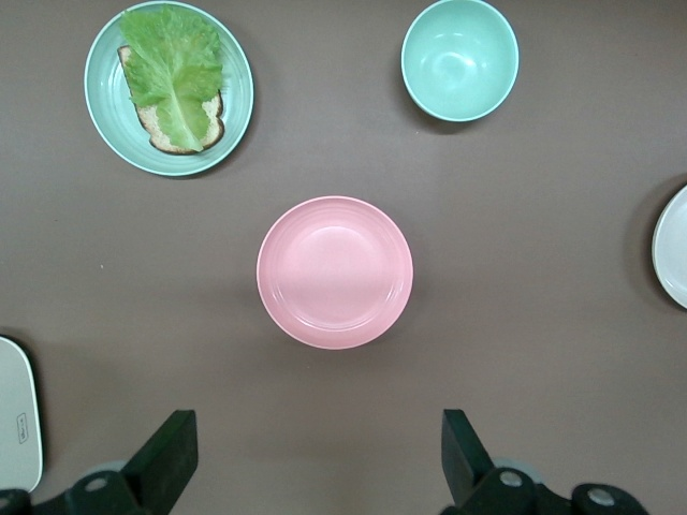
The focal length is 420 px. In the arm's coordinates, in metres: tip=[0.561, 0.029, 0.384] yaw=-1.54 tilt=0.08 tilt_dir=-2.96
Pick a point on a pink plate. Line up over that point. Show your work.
Pink plate: pixel (335, 262)
Where the gripper would land: (335, 258)
Gap right in the picture ~ 0.000 m
Gap up in the picture ~ -0.005 m
Picture right, in the arm's axes = (cos(yaw), sin(yaw)) = (cos(-1.54), sin(-1.54)) = (0.031, -1.000)
Picture up, in the arm's axes = (-sin(yaw), cos(yaw)) = (1.000, 0.031)
Move = gap right * picture right + gap up * picture up = 0.000 * (0.031, -1.000) + (-0.005) * (1.000, 0.031) = (-0.005, 0.000) m
New position = tip + move = (0.561, 0.029) + (-0.005, 0.000) = (0.556, 0.029) m
Length of the move = sqrt((-0.005)**2 + 0.000**2) = 0.005 m
Lined up before moving (within 0.02 m)? 0.005 < 0.02, so yes
